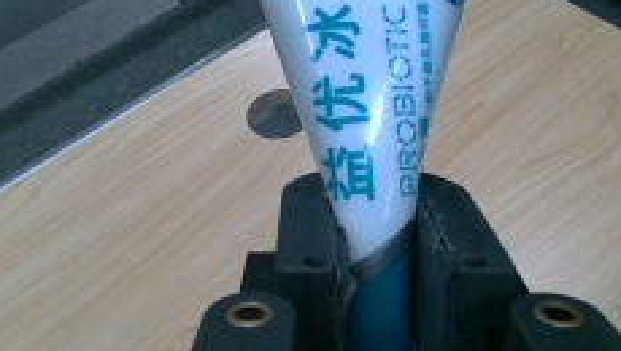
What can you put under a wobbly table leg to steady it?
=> A folded piece of paper.
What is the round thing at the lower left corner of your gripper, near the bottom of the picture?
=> It's a brass-coloured metal ring set into the black gripper part.
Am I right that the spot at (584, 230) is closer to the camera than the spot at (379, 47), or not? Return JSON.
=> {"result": false}
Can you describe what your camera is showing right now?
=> A white tube with teal Chinese characters and the word PROBIOTIC is held between my two black gripper jaws. Below it is a light wood-grain surface with a round hole in it, and a dark grey area shows at the upper left.
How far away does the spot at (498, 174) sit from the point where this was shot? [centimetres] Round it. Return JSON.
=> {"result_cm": 39}
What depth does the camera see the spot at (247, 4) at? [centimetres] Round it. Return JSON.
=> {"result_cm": 151}
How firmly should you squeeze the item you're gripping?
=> Gently, so its contents don't squirt out.
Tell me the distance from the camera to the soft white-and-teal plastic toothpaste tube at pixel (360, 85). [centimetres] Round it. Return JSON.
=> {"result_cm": 9}
